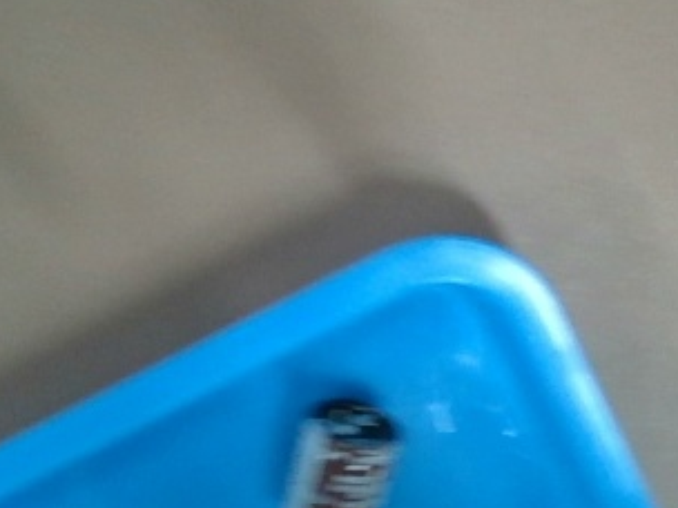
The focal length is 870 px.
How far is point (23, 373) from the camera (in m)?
0.270
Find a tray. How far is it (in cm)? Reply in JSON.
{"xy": [465, 266], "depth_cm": 24.3}
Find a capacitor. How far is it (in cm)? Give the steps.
Pixel: (337, 484)
Edges: (293, 471), (384, 494)
Span in the image = √((384 - 293)² + (494 - 471)²) = 94 px
Real span ≈ 2.9 cm
Distance = focal length × real span / span in the image = 870 × 2.9 / 94 = 26.8 cm
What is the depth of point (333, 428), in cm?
26.4
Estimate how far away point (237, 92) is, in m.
0.252
